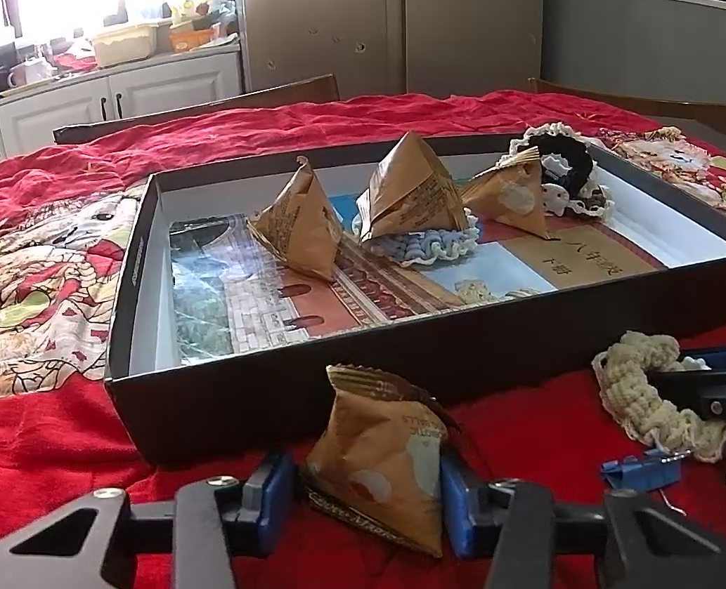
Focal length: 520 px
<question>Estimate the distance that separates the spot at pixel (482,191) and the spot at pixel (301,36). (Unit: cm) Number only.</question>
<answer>123.5</answer>
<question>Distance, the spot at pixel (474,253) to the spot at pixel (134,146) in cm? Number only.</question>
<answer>43.7</answer>
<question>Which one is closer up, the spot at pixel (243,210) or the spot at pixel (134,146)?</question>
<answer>spot at pixel (243,210)</answer>
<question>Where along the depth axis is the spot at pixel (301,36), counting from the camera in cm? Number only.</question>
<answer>132.4</answer>
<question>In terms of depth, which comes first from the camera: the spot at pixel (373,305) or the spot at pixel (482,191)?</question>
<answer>spot at pixel (373,305)</answer>
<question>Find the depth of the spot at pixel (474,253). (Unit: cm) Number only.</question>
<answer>28.4</answer>
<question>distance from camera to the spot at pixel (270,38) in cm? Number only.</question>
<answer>130.8</answer>
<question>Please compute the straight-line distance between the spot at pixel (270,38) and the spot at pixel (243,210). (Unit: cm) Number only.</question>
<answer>118.3</answer>
